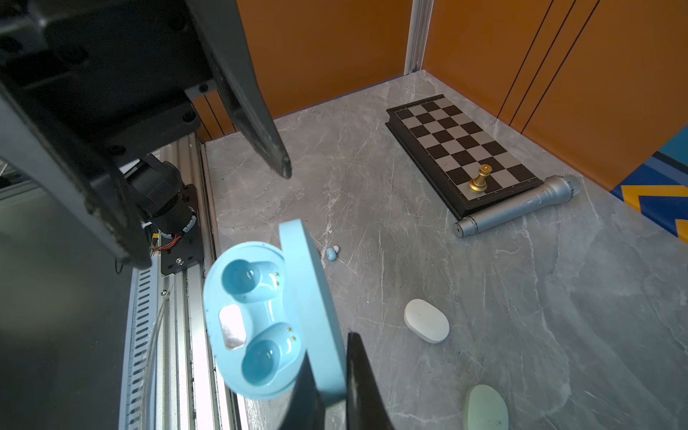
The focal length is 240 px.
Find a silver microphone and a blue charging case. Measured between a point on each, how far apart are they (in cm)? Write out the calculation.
Silver microphone: at (557, 189), depth ≈ 41.6 cm
Blue charging case: at (271, 315), depth ≈ 10.0 cm
Offset across the image ≈ 41.6 cm
Depth offset = 41.6 - 10.0 = 31.6 cm
Distance = √(offset across the image² + depth offset²) = √(41.6² + 31.6²) = 52.2 cm
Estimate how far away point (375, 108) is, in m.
0.675
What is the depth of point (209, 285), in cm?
10.1
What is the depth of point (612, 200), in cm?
44.3
